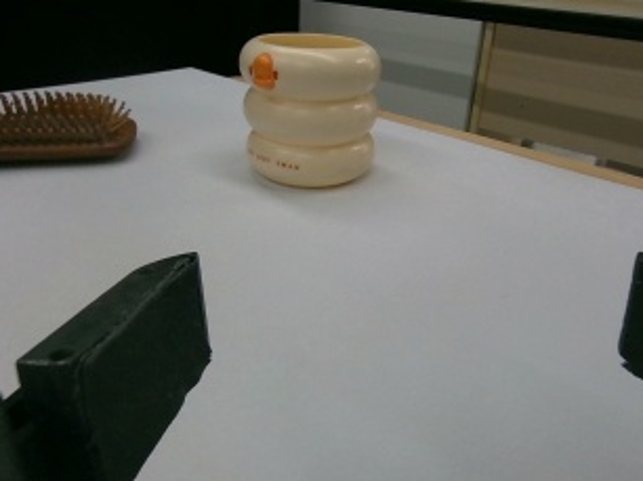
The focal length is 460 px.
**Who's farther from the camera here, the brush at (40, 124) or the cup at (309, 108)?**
the brush

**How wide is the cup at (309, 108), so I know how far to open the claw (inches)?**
3.8in

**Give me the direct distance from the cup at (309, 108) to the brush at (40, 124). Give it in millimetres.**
229mm

